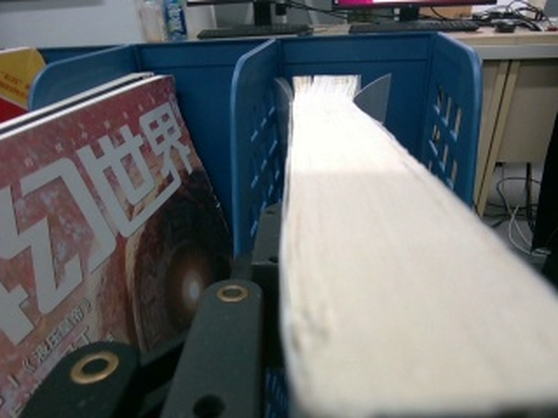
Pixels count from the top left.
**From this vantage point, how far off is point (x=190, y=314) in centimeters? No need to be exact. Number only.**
20

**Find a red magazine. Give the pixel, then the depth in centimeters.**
(x=56, y=227), 13 centimetres

